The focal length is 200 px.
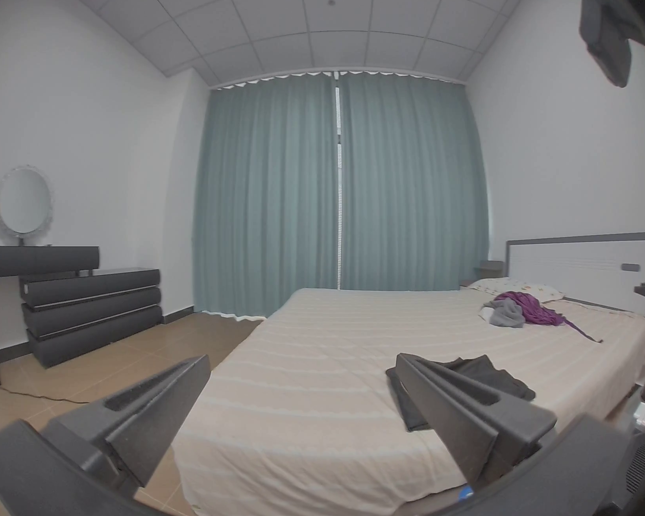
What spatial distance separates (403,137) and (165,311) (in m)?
3.035

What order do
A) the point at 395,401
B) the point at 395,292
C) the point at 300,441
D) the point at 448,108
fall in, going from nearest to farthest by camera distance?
1. the point at 300,441
2. the point at 395,401
3. the point at 395,292
4. the point at 448,108

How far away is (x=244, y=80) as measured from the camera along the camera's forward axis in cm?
200.3

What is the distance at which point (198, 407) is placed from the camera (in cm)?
29.0

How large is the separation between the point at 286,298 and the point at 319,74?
8.718 ft

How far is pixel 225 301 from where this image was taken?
209.2cm

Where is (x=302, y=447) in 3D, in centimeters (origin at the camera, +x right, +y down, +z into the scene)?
(-2.5, 29.9, 24.7)

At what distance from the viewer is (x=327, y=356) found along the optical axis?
55.7cm

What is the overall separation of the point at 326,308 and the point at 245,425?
33.40 inches

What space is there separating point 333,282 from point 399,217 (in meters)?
0.932

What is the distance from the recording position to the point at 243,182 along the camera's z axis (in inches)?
80.56

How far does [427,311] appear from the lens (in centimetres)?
103.6

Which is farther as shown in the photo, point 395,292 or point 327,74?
point 327,74

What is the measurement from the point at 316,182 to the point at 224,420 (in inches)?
80.06

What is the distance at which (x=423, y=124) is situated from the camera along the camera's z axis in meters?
1.923

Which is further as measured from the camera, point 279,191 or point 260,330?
point 279,191

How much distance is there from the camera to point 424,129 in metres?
1.925

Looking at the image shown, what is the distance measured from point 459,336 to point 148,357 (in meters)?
1.750

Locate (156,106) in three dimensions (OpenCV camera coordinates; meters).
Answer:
(-1.818, -1.725, 1.508)

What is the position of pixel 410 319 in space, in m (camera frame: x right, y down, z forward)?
(0.417, 0.286, 0.907)

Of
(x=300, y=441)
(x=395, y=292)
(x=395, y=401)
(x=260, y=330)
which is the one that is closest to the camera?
(x=300, y=441)

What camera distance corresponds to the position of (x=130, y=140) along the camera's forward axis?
129.3 centimetres

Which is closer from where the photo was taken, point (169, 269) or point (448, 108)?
point (169, 269)
